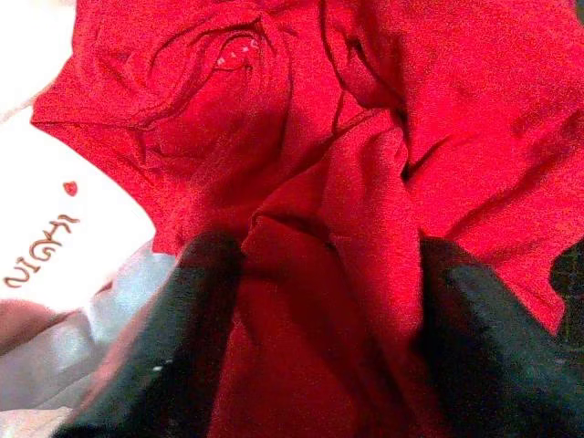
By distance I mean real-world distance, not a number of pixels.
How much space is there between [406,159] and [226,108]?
0.413ft

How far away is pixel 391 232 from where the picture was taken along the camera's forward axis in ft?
0.254

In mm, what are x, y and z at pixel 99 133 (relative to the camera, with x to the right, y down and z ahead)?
(-122, -51, 234)

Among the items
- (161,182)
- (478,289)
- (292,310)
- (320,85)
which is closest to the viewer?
(478,289)

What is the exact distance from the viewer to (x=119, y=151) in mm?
233

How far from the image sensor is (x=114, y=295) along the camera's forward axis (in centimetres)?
22.2

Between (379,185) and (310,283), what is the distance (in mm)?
29

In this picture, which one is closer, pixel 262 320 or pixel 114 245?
pixel 262 320

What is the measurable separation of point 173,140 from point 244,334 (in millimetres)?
156

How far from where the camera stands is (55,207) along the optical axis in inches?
9.00

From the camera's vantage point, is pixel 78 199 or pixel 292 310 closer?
pixel 292 310

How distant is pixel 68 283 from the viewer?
0.232 m

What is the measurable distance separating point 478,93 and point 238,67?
0.139 meters

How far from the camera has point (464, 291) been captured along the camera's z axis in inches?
2.58

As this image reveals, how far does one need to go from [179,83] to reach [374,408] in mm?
195

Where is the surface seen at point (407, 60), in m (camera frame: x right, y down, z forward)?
(0.033, -0.043, 0.104)

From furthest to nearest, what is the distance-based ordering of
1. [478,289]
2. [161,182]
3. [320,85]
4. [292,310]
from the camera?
[161,182] → [320,85] → [292,310] → [478,289]

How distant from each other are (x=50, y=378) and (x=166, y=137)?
5.72 inches

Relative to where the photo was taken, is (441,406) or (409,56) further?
(409,56)

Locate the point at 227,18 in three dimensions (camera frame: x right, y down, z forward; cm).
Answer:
(-3.5, -10.7, 20.1)

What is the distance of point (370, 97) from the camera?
147mm

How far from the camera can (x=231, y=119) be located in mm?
196

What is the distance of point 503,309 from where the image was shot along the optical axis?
0.062 metres
